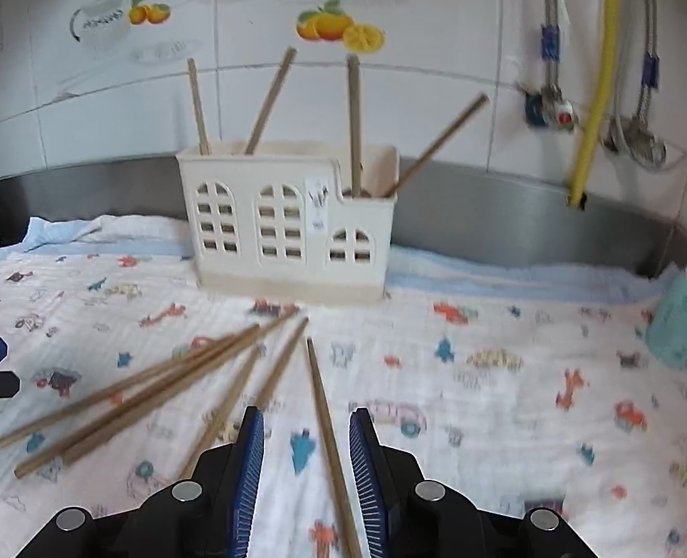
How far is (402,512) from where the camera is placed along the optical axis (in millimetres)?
71

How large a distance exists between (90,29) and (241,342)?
492 mm

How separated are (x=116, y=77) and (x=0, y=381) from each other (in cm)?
43.7

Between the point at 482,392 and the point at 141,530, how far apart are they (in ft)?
0.889

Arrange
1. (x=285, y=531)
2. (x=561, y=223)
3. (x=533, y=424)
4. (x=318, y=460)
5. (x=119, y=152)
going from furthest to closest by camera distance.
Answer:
(x=119, y=152) > (x=561, y=223) > (x=533, y=424) > (x=318, y=460) > (x=285, y=531)

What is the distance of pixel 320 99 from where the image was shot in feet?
1.386

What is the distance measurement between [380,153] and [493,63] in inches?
7.75

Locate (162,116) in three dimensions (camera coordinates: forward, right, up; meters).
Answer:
(0.442, -0.232, 0.223)

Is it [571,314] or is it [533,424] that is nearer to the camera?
[533,424]

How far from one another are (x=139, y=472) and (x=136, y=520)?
0.180 meters

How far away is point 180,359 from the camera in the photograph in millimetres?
288

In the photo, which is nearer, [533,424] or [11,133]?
[533,424]

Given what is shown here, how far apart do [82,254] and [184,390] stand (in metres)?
0.327

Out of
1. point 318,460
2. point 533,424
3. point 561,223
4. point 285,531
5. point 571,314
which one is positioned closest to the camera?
point 285,531

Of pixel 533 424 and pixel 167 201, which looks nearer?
pixel 533 424

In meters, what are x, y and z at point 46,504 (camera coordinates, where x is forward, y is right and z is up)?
(0.160, -0.187, -0.140)

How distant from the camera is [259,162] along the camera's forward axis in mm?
300

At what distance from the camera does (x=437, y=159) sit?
1.456ft

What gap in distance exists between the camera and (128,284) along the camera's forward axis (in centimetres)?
38.4

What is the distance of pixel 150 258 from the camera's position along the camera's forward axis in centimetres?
43.6

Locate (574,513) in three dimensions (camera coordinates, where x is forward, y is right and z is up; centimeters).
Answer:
(18.3, 15.6, -14.3)

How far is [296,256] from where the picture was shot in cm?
34.8

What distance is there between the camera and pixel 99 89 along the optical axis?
421 millimetres
